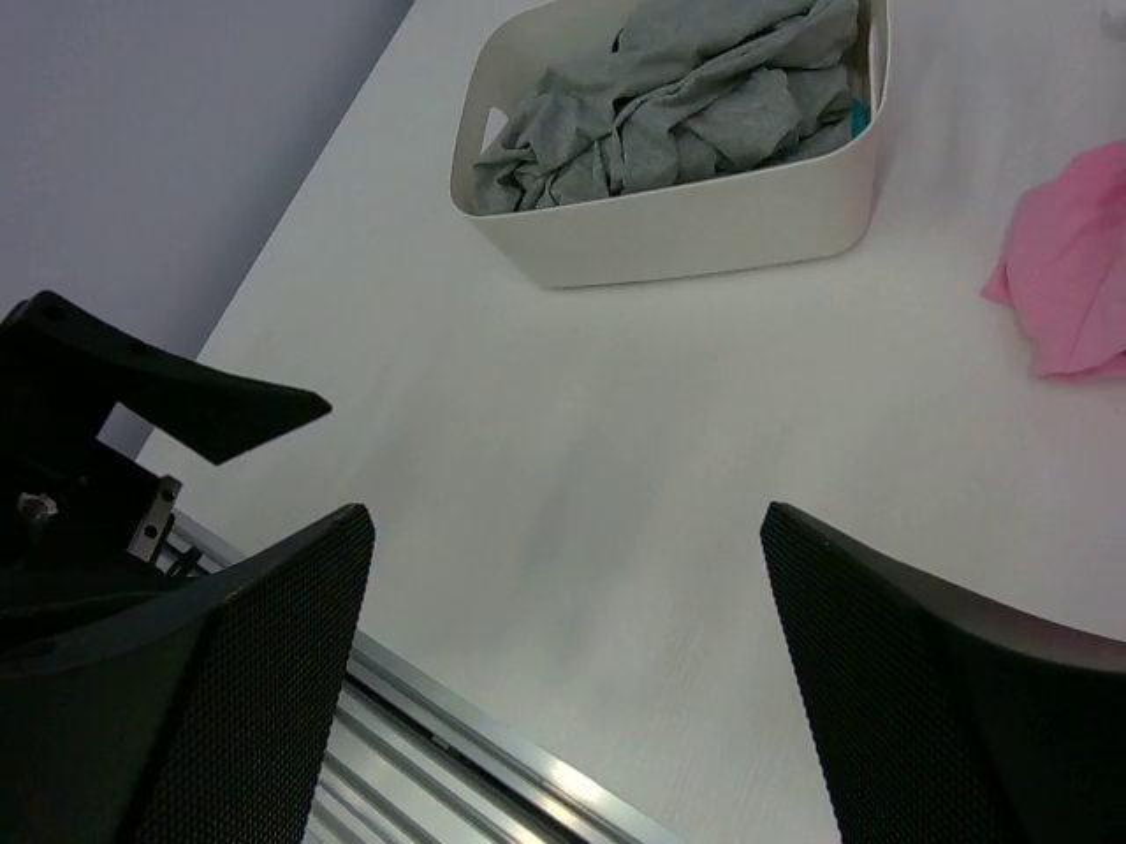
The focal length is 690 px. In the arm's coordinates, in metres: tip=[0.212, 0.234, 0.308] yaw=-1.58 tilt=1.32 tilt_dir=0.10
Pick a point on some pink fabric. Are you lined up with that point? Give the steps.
Pink fabric: at (1061, 271)
Spot straight below the gripper: (775, 657)
Offset right in the picture ≈ 0.187 m
Offset up in the picture ≈ 0.189 m
Picture right, in the arm's axes = (cos(yaw), sin(yaw)) = (cos(-1.58), sin(-1.58)) = (-0.009, -1.000)
Picture up, in the arm's axes = (-sin(yaw), cos(yaw)) = (1.000, -0.009)
Move = offset right · picture right + offset up · picture up = 0.187 · (-0.009, -1.000) + 0.189 · (1.000, -0.009) = (0.187, -0.189) m
Target = tip + move = (0.212, 0.234) + (0.187, -0.189) = (0.399, 0.045) m
Distance to move = √(0.187² + (-0.189)²) = 0.266 m
Lined up (within 0.02 m)? 0.266 ≥ 0.02, so no
